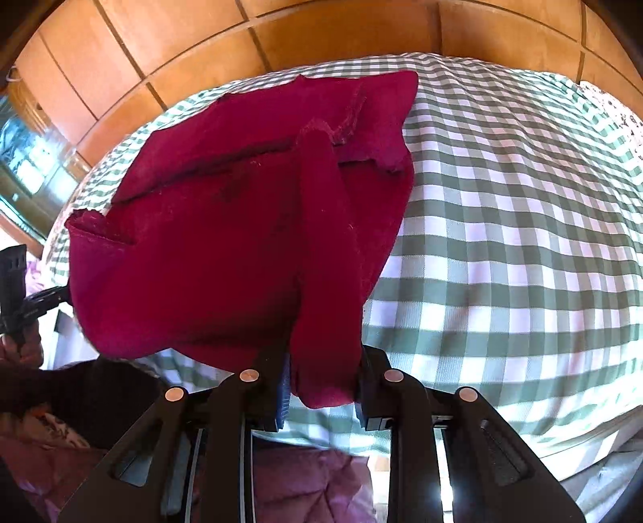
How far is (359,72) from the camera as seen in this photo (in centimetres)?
28.3

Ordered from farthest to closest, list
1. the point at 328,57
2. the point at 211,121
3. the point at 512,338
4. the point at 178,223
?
the point at 328,57, the point at 211,121, the point at 178,223, the point at 512,338

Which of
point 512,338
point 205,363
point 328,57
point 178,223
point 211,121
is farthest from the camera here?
point 328,57

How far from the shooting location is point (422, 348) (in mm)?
117

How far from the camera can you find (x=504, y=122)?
183 millimetres

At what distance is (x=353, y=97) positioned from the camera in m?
0.191

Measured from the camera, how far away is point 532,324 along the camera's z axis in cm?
10.2

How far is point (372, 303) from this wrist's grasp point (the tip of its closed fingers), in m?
0.033

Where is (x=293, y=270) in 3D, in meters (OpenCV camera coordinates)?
(-0.015, 0.000, 0.136)

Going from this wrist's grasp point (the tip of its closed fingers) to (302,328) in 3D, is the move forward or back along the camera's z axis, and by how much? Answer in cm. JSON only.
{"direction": "back", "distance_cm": 2.5}

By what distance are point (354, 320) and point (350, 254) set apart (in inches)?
1.25

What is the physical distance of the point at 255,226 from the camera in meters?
0.159

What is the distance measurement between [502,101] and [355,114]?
224 mm

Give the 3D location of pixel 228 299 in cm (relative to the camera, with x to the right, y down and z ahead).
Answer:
(-5.5, 1.8, 13.9)

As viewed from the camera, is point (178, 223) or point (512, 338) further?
point (178, 223)

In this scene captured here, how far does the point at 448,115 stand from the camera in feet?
0.652

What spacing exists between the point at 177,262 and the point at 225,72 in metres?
0.593

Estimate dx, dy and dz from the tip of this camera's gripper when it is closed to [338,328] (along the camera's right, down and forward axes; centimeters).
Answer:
(0.6, -1.2, -2.7)

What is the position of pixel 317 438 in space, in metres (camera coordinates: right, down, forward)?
(-0.002, 0.103, 0.127)

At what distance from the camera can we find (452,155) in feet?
0.558

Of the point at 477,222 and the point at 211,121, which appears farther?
the point at 211,121

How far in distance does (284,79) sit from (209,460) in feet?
1.550

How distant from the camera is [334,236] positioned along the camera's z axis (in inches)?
4.72

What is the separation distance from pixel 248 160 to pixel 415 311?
0.577 feet

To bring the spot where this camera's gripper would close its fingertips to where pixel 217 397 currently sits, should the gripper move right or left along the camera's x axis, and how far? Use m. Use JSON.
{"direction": "left", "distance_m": 0.034}

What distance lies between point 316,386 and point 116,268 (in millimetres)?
215
